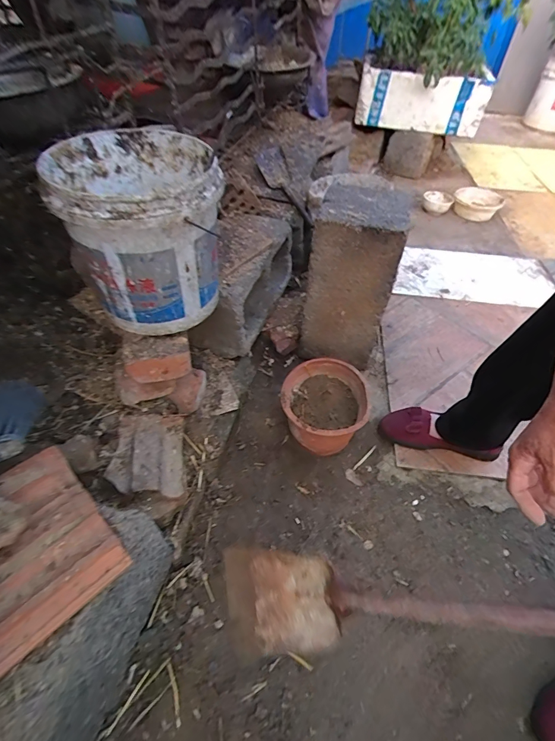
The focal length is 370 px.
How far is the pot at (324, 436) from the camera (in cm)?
81.0
